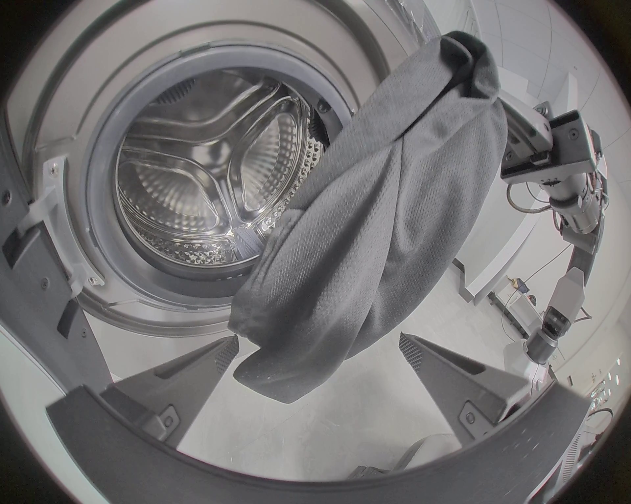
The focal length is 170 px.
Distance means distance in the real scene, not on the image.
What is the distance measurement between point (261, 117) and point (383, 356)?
0.911m

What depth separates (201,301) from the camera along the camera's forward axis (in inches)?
8.36

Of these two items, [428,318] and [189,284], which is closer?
[189,284]

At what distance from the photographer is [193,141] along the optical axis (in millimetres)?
279

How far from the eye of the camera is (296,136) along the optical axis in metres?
0.434

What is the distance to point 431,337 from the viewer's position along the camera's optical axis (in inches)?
31.23

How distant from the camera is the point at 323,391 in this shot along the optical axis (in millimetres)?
441

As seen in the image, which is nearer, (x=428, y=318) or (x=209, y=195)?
(x=209, y=195)

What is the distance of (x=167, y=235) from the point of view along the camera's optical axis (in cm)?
35.3

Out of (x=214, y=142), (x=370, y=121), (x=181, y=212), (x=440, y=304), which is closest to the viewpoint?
(x=370, y=121)

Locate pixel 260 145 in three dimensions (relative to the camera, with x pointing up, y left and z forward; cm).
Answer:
(27.5, 14.2, 38.6)

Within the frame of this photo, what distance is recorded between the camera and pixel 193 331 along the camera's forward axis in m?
0.225

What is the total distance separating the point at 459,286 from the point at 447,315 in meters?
0.786

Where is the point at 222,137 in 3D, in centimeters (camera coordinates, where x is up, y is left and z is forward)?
(25.4, 20.6, 30.9)

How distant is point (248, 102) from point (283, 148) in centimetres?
16.3

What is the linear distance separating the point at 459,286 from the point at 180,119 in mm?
2432

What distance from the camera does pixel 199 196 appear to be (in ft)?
1.239

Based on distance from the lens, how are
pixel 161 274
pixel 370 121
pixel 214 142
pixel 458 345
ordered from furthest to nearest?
pixel 458 345 > pixel 214 142 > pixel 161 274 > pixel 370 121

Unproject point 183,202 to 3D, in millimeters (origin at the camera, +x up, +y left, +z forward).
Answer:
(123, 336, 361)

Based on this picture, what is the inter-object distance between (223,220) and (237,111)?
302mm

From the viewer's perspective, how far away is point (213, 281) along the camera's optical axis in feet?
0.878

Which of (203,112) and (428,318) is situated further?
(428,318)

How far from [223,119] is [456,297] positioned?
201.6cm
